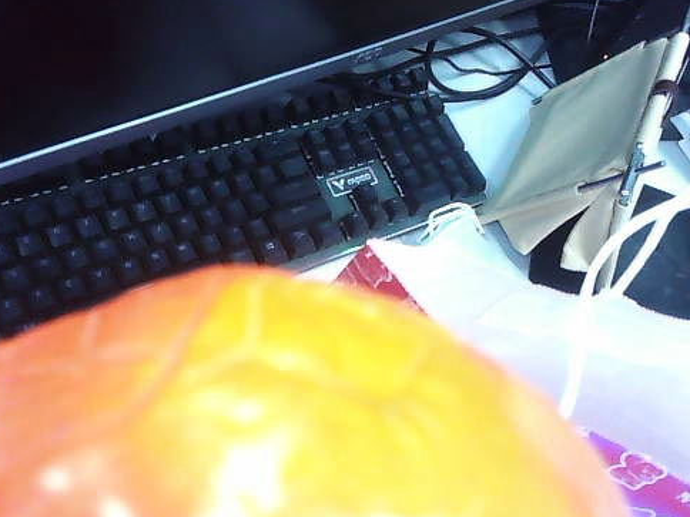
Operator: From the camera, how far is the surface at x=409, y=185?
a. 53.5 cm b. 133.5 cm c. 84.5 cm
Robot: a.
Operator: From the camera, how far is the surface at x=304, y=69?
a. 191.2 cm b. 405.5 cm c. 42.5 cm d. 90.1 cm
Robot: c.
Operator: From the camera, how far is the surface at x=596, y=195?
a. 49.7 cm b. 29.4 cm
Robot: a.
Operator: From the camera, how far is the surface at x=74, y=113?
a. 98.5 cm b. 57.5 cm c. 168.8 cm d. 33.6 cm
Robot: d.
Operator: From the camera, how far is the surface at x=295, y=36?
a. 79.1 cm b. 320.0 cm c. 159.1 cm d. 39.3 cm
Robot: d.
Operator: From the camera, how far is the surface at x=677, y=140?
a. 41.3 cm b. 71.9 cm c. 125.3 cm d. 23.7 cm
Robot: b.
